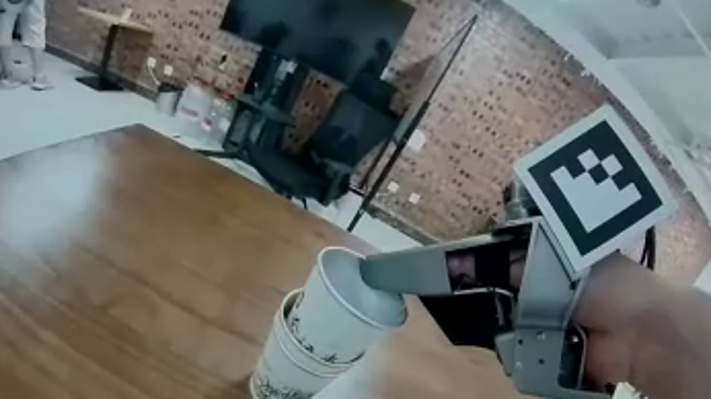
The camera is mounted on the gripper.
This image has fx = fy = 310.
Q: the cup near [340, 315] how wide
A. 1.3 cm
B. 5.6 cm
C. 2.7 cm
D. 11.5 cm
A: B
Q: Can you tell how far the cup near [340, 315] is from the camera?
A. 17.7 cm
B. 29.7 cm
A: A
